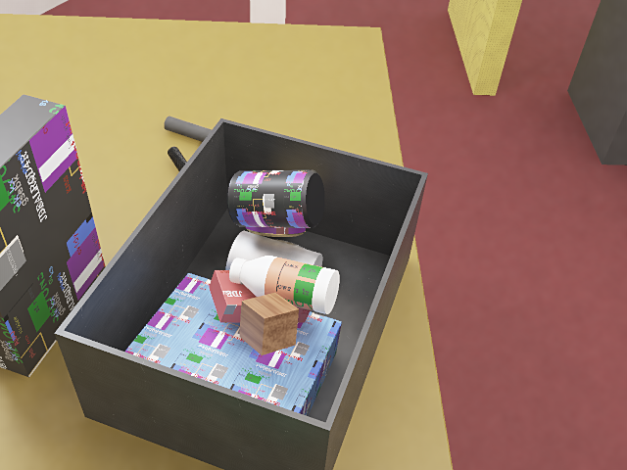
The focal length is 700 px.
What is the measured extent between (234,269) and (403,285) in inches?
11.50

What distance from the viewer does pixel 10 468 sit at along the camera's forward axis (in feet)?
2.596

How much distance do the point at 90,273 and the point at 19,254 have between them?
0.175 m

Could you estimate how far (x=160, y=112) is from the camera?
4.157 feet

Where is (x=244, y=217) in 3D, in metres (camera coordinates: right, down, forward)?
(-0.088, -0.022, 0.893)

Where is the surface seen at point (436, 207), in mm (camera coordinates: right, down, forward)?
(434, -99, 2467)

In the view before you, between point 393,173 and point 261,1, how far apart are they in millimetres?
1809

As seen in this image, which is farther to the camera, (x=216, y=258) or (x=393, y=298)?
(x=216, y=258)

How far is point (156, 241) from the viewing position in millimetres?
877

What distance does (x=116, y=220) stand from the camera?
1071 mm

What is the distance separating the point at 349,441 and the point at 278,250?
0.867 ft

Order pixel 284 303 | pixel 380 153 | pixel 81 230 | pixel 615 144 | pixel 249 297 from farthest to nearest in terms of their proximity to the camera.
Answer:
pixel 615 144 > pixel 380 153 > pixel 81 230 > pixel 249 297 > pixel 284 303

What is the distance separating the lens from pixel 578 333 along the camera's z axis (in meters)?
2.109

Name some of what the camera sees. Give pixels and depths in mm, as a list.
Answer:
- bottle [288, 281]: 791 mm
- can [276, 199]: 865 mm
- cube [268, 323]: 745 mm

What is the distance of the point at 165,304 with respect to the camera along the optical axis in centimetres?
87.6

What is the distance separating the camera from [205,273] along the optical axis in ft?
3.288

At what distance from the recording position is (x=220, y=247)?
1.039 metres

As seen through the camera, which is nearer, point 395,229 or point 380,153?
point 395,229
